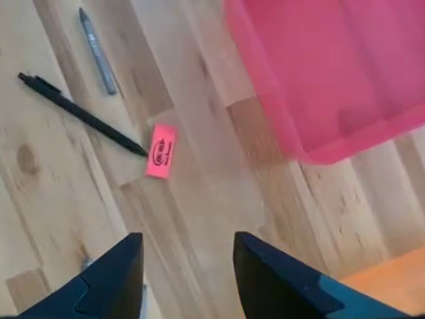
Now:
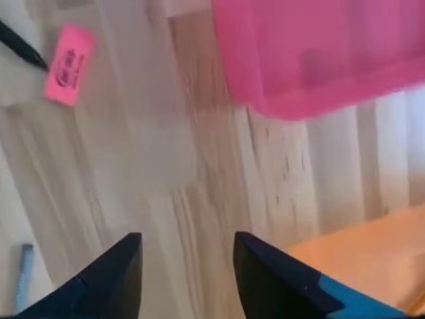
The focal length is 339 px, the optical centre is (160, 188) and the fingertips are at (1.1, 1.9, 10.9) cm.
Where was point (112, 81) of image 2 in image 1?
[192, 156]
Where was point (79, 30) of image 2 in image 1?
[165, 126]
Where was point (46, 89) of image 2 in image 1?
[147, 169]
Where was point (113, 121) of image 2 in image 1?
[196, 185]
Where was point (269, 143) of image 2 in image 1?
[322, 185]
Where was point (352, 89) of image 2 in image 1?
[382, 130]
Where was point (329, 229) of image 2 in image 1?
[400, 251]
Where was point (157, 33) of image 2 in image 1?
[219, 119]
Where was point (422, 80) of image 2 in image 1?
out of view
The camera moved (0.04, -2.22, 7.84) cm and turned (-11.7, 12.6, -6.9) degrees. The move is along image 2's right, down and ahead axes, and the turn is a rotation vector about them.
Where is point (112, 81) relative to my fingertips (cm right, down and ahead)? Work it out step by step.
Same point in image 1: (192, 156)
Lens distortion: small
Without the rotation = (192, 156) rotated by (11.7, -12.6, 6.9) degrees = (125, 83)
Parallax in x = 125 - 112 = 13 px
Pixels from centre = 125 - 160 = -35 px
Depth = (focal length * move right - pixels from centre * move ahead) / parallax = (339 * 0.04 - (-35) * 7.84) / 13 = (13.56 - (-274.4)) / 13 = 287.96 / 13 = 22.2 cm
Right of the camera = (x - centre x) * depth / focal length = (112 - 160) * 22.2 / 339 = -3.1 cm
Down from the camera = (y - centre y) * depth / focal length = (81 - 188) * 22.2 / 339 = -7.0 cm
Offset = (right, down, depth) - fingertips = (-3.1, -7.0, 22.2) - (1.1, 1.9, 10.9) = (-4.2, -8.9, 11.3) cm
If I closed now, would that point be between the fingertips? no
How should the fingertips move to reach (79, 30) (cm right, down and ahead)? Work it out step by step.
Same point in image 1: (165, 126)
Lens distortion: small
Without the rotation = (165, 126) rotated by (11.7, -12.6, 6.9) degrees = (100, 45)
Parallax in x = 100 - 79 = 21 px
Pixels from centre = 100 - 160 = -60 px
Depth = (focal length * move right - pixels from centre * move ahead) / parallax = (339 * 0.04 - (-60) * 7.84) / 21 = (13.56 - (-470.4)) / 21 = 483.96 / 21 = 23.0 cm
Right of the camera = (x - centre x) * depth / focal length = (79 - 160) * 23.0 / 339 = -5.5 cm
Down from the camera = (y - centre y) * depth / focal length = (30 - 188) * 23.0 / 339 = -10.7 cm
Offset = (right, down, depth) - fingertips = (-5.5, -10.7, 23.0) - (1.1, 1.9, 10.9) = (-6.6, -12.6, 12.1) cm
If I closed now, would that point be between the fingertips? no
